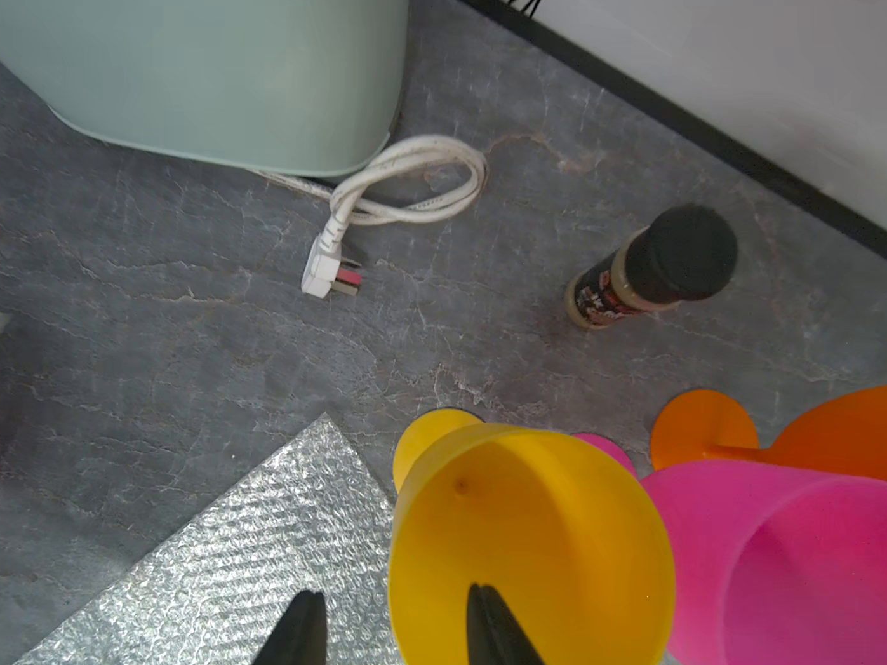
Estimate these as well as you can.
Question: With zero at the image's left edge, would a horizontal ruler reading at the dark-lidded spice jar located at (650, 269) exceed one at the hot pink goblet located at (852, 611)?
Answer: No

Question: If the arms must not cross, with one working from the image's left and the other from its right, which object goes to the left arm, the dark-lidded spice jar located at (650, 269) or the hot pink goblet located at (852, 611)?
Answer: The dark-lidded spice jar

